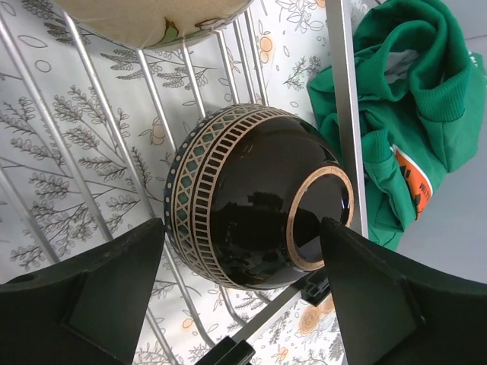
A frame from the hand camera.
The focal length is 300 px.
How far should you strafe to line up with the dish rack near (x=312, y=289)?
The sideways correction needed to align the end effector with the dish rack near (x=312, y=289) is 1.9in to the right.
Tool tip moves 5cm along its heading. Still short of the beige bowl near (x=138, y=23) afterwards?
No
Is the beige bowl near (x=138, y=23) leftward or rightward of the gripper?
Relative to the end effector, the beige bowl near (x=138, y=23) falls on the left.
